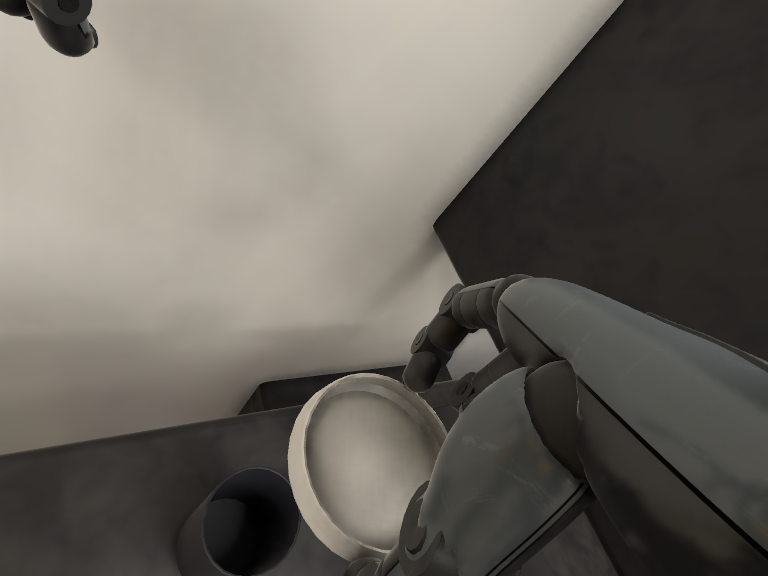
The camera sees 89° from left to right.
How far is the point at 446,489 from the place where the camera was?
0.291 ft

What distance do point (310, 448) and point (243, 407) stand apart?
75.7 cm

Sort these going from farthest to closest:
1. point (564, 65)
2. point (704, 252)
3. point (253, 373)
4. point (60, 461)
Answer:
1. point (253, 373)
2. point (564, 65)
3. point (60, 461)
4. point (704, 252)

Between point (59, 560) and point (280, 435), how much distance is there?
18.9 cm

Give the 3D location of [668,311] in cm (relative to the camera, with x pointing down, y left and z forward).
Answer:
(1.8, -22.1, 30.1)

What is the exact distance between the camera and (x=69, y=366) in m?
0.501

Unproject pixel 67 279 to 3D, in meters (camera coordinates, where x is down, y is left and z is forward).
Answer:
(-0.008, 0.310, 0.381)

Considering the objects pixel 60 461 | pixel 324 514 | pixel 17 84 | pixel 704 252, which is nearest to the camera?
pixel 324 514

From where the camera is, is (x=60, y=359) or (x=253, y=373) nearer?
(x=60, y=359)

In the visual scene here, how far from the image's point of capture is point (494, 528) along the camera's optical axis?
8.1 centimetres

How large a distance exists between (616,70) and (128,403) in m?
0.793

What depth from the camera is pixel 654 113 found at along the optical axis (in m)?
0.313

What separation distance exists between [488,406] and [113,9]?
0.296 metres

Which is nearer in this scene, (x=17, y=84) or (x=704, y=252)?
(x=17, y=84)

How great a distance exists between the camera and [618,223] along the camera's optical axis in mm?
332

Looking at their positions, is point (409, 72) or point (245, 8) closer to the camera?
point (245, 8)

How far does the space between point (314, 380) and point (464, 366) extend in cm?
55.0

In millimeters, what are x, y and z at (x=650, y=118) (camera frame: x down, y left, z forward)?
(-138, -216, 315)

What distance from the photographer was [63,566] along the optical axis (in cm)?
28.3

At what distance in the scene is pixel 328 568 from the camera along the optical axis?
36.9 centimetres

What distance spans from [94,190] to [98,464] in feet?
0.748

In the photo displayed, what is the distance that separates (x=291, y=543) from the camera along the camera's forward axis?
0.920ft

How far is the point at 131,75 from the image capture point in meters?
0.256
